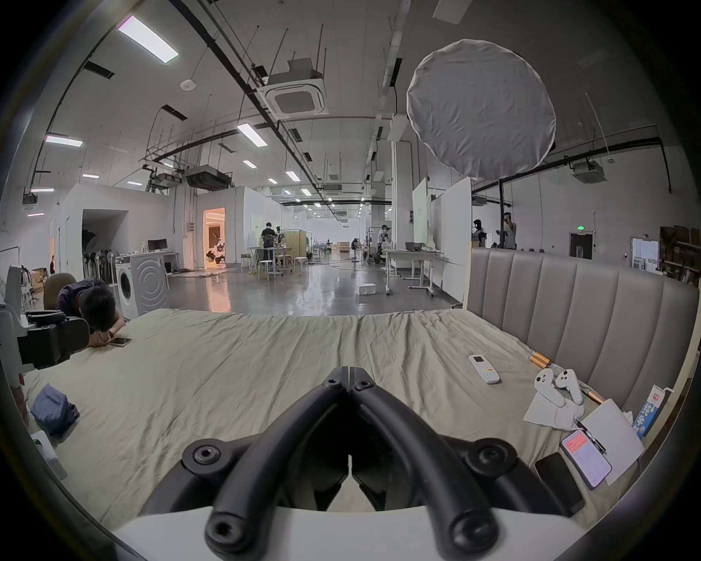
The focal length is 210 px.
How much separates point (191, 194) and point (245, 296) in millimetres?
5849

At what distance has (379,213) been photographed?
7.121 meters

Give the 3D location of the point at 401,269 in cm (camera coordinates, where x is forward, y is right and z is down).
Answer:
(556.2, 138.7, -31.4)

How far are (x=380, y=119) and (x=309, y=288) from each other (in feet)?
15.446

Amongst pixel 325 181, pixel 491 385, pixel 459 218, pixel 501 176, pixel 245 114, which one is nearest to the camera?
pixel 491 385

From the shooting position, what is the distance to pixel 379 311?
2.602 meters

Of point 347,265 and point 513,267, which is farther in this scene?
point 347,265

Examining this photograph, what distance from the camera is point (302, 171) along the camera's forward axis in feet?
22.968

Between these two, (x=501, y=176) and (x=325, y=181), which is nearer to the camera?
(x=501, y=176)

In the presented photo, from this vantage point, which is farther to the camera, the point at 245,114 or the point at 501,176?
the point at 245,114

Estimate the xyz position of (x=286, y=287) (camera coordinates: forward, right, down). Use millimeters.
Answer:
(4120, -1320, 132)

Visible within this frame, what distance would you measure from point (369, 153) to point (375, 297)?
5.533 m

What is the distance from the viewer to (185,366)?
0.484 meters

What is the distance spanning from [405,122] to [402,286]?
135.51 inches

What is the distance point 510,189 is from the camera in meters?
6.392

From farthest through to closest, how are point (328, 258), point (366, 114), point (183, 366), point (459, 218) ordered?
point (328, 258)
point (366, 114)
point (459, 218)
point (183, 366)

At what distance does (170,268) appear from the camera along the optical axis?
17.373 feet

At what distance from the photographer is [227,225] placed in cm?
639.8

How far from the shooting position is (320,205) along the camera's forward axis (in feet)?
23.512

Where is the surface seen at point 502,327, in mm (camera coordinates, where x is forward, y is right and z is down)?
(730, 661, 201)

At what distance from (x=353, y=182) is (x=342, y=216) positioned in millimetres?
1569

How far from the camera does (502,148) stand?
76.2cm

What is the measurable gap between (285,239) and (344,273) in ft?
8.779
